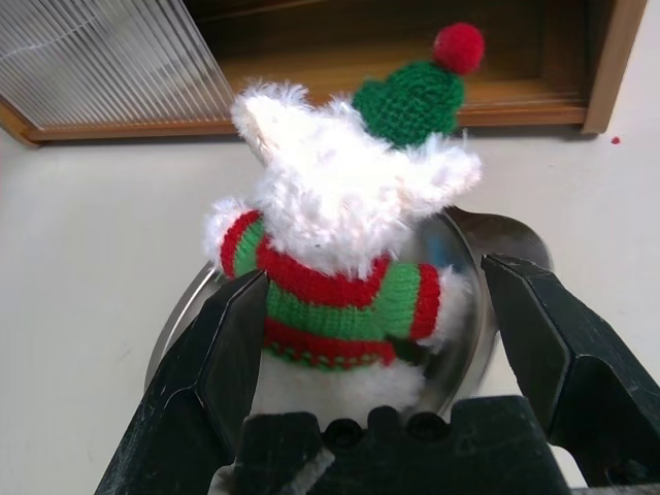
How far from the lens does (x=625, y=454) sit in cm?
6.1

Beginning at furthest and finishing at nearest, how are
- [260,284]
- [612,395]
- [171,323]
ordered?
[171,323] > [260,284] > [612,395]

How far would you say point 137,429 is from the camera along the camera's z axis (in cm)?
6.3

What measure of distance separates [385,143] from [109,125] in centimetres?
37.2

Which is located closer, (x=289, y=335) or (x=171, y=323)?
(x=289, y=335)

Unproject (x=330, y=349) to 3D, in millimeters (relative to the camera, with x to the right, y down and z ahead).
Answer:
(3, 35, 141)

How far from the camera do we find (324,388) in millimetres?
140

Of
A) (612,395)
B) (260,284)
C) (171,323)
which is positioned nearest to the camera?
(612,395)

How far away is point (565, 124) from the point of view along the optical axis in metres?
0.246

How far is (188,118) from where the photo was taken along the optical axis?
1.173 feet

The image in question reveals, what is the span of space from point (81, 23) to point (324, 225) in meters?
0.306

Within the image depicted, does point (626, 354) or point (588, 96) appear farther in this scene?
point (588, 96)

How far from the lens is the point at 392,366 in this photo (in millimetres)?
148

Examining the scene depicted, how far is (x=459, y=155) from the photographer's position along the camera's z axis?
0.130 meters

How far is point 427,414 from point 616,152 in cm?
23.2

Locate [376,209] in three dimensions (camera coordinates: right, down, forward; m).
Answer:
(0.017, -0.012, 0.125)

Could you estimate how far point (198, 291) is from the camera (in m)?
0.218

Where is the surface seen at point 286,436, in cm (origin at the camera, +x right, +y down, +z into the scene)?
(-0.6, 2.8, 6.1)

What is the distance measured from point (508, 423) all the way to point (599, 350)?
0.070ft

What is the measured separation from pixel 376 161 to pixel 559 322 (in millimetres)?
74

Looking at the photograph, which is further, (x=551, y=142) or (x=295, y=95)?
(x=551, y=142)

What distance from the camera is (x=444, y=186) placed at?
127mm

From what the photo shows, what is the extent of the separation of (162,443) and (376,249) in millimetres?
85
